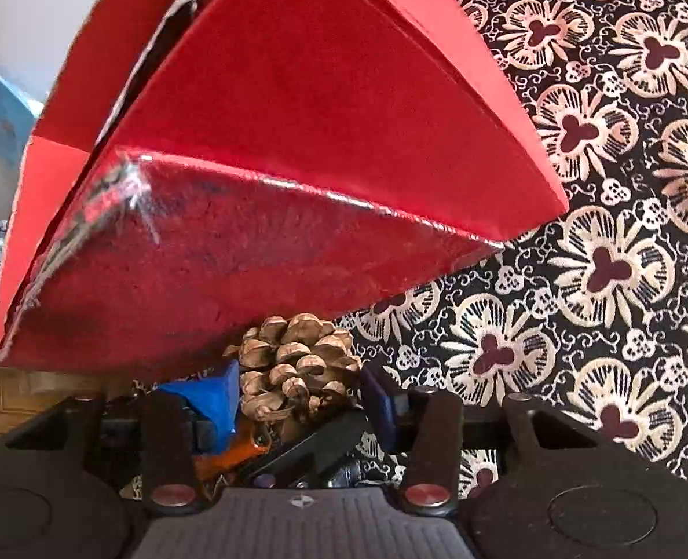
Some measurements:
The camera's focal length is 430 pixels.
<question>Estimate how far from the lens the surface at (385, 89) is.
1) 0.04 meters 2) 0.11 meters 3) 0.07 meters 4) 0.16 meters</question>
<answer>3)</answer>
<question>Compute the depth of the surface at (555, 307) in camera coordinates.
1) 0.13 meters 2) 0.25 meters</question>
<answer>1)</answer>
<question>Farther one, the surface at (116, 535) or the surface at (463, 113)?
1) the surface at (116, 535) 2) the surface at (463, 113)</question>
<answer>2)</answer>
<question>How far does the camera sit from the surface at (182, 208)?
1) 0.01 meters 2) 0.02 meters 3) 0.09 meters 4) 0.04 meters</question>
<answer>3)</answer>
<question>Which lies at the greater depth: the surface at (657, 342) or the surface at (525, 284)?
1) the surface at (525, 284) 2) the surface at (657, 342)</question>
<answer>1)</answer>
